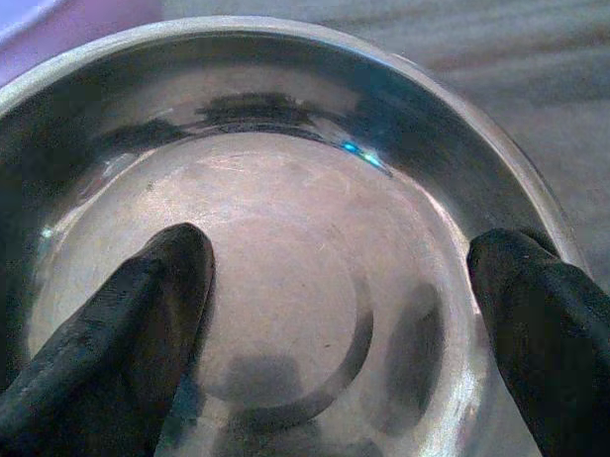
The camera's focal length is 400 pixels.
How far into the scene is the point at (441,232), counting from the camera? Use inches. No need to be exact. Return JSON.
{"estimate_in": 5}
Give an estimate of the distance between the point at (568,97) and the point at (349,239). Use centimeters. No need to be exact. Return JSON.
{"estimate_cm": 9}
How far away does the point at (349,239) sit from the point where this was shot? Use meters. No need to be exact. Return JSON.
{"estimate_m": 0.12}
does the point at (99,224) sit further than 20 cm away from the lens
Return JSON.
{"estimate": false}
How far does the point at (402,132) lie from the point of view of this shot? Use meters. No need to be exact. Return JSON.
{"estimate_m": 0.12}
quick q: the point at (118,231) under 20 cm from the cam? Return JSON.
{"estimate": true}
